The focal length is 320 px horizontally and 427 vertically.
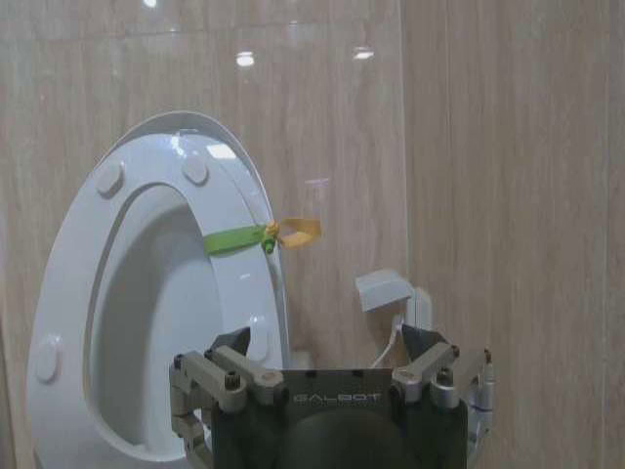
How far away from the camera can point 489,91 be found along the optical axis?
0.482 m

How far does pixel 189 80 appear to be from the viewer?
73.8 cm

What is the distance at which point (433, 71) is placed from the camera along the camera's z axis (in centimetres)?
66.1

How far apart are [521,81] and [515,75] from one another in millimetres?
19

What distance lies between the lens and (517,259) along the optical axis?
16.84 inches

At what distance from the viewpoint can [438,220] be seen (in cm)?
65.2

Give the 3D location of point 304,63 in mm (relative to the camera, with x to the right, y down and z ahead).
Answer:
(-27, -302, 730)

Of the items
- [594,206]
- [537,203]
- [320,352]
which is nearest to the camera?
[594,206]

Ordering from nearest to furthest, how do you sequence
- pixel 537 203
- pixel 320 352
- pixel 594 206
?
pixel 594 206, pixel 537 203, pixel 320 352

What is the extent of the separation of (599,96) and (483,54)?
0.714 feet

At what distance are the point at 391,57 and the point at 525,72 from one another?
1.225ft

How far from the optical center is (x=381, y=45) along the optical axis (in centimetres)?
72.9

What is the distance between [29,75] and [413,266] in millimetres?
966

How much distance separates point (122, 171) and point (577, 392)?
60.6 centimetres

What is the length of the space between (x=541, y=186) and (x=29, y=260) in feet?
3.339

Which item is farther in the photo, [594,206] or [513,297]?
[513,297]

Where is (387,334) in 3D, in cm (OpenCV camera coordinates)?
(16.1, 16.3, 71.1)

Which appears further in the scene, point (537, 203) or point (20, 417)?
point (20, 417)

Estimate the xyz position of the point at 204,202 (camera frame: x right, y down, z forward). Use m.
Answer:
(-0.156, -0.038, 0.443)

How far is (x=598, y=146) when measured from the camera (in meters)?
0.306

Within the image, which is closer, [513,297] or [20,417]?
[513,297]

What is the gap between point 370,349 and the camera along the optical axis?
719 mm

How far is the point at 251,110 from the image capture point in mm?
732
